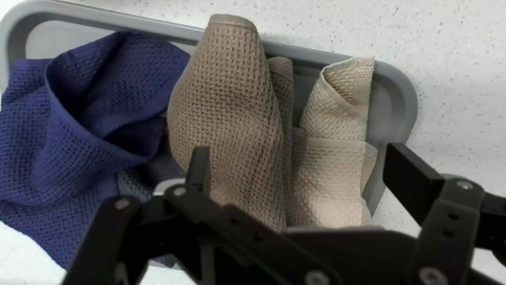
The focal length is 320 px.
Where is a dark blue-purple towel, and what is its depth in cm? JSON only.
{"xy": [78, 127], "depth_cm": 26.1}
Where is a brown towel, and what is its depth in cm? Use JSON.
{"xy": [224, 114], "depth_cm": 25.7}
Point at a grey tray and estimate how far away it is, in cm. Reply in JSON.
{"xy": [46, 26], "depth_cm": 31.0}
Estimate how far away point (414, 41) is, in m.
0.313
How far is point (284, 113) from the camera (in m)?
0.271
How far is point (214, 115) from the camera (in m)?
0.259
